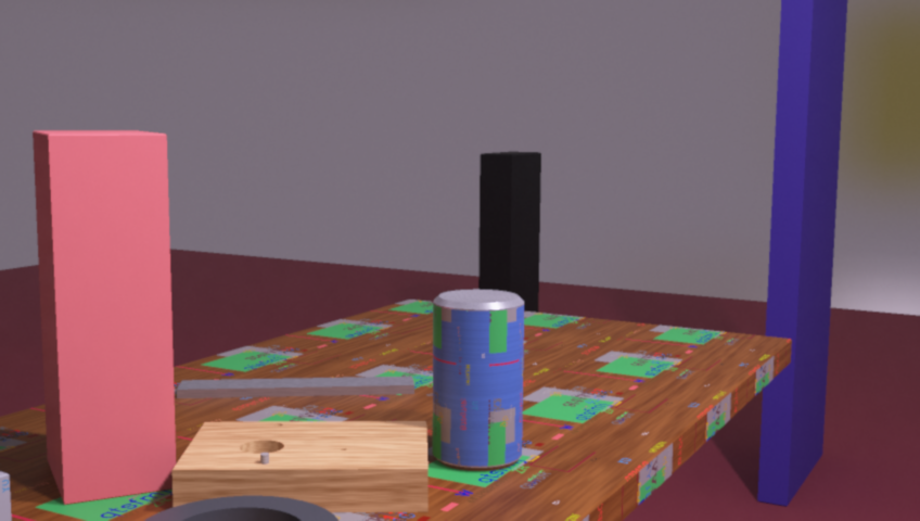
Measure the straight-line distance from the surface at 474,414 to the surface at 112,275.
~263 mm
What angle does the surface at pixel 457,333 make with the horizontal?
~90 deg
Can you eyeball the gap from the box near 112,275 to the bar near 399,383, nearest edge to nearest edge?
~143 mm
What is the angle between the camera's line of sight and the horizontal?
~8 deg
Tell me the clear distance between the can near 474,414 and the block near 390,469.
~5 mm
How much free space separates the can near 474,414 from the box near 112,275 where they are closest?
~183 mm
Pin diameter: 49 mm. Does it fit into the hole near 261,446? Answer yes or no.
No
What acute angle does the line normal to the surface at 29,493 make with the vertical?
~0 deg
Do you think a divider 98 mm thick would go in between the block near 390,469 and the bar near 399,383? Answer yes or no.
Yes
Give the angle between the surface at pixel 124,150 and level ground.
~90 deg
